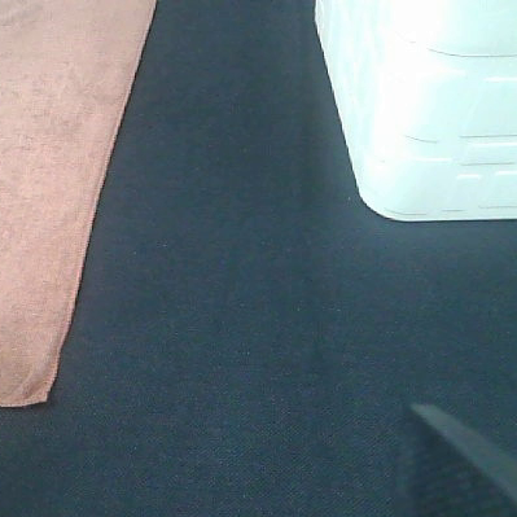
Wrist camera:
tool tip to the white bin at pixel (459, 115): 0.353 m
